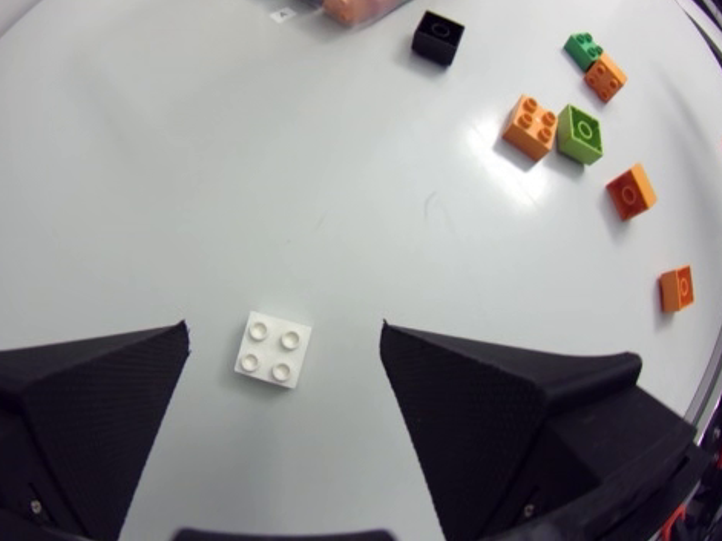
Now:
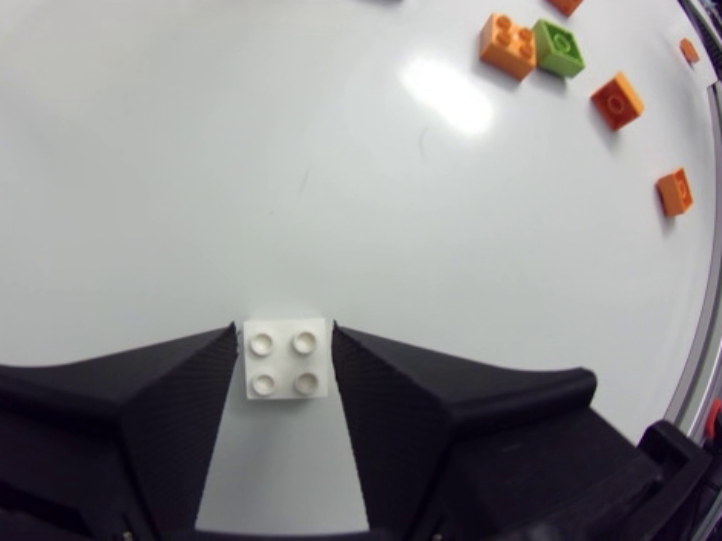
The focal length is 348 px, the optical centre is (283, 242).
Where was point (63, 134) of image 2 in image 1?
[139, 135]
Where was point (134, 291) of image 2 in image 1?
[170, 275]
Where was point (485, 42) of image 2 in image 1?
[509, 121]
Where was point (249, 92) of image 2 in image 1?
[296, 136]
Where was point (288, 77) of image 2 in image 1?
[331, 129]
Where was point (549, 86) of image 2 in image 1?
[565, 170]
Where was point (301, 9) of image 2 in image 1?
[355, 70]
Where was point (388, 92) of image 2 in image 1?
[411, 156]
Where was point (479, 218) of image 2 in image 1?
[465, 277]
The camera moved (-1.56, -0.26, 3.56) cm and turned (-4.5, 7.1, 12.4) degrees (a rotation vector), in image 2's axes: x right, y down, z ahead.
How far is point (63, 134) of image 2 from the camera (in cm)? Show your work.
Match in image 1: (139, 135)
Lens distortion: too large to triangulate
Depth by eye ~ 16.9 cm
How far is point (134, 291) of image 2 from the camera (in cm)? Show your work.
Match in image 1: (170, 275)
Lens distortion: too large to triangulate
Depth by eye ~ 15.3 cm
